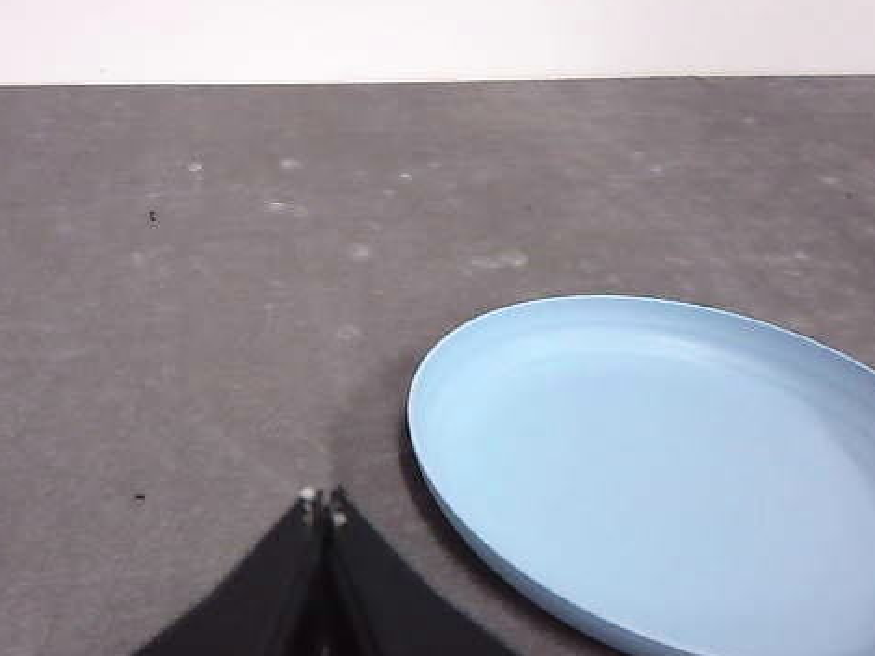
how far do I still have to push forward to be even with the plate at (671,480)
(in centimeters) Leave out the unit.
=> 16.4
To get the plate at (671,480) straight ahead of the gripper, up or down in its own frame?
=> down
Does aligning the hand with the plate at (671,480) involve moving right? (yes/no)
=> Yes
